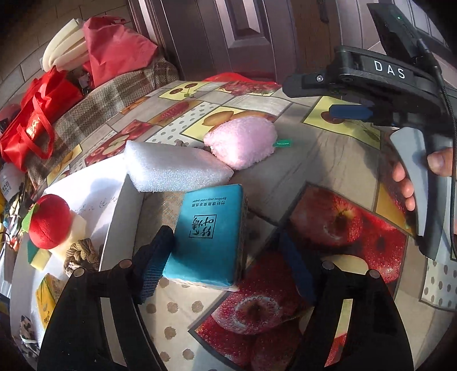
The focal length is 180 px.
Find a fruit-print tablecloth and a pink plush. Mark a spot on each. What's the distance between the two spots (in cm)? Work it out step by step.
Fruit-print tablecloth: at (328, 160), depth ~ 16.5 cm
Pink plush: at (242, 143), depth ~ 16.2 cm
Gap across the image ~ 9.5 cm
Depth gap = 16.5 - 16.2 = 0.3 cm
Straight-line distance = sqrt(gap across the image**2 + depth gap**2) = sqrt(9.5**2 + 0.3**2) = 9.5 cm
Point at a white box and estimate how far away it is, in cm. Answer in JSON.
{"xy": [120, 217], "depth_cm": 12.7}
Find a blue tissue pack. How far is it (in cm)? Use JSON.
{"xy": [207, 234], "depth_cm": 11.0}
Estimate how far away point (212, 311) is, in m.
0.10
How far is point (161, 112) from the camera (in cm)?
35.2
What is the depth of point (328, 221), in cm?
12.3
